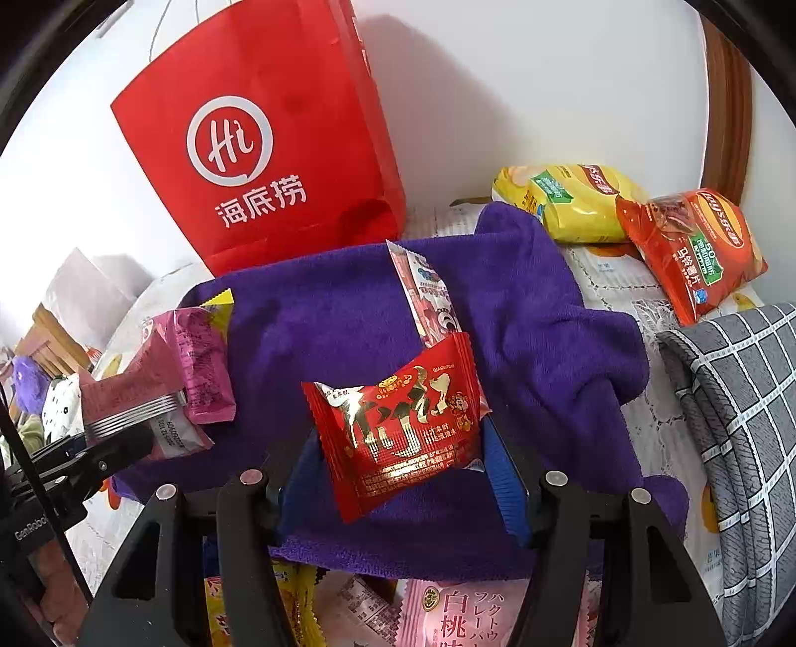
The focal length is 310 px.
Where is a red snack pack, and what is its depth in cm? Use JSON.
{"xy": [391, 434], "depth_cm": 10.0}
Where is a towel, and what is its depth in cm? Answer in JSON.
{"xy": [330, 317], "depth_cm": 22.9}
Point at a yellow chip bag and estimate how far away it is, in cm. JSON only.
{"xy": [573, 198], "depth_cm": 21.3}
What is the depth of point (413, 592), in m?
0.094
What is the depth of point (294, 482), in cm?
7.6
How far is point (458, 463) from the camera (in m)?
0.097
